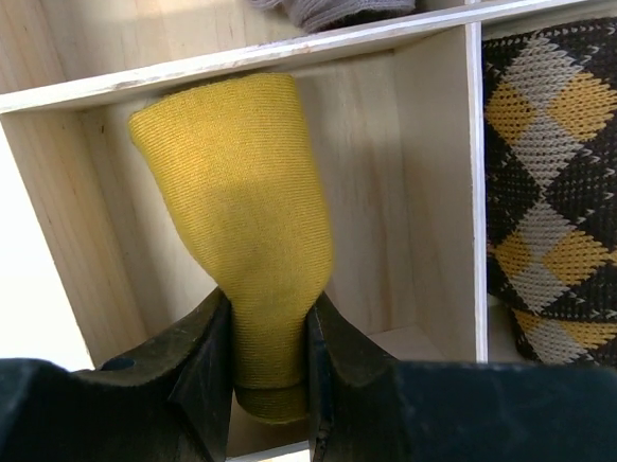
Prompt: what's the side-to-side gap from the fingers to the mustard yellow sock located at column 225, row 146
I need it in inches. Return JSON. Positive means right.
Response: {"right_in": -0.4}

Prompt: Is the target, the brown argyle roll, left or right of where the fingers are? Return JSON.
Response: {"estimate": "right"}

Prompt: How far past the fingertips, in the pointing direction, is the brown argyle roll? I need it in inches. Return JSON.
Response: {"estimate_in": 0.5}

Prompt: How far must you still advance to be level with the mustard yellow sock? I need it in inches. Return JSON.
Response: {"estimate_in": 0.3}

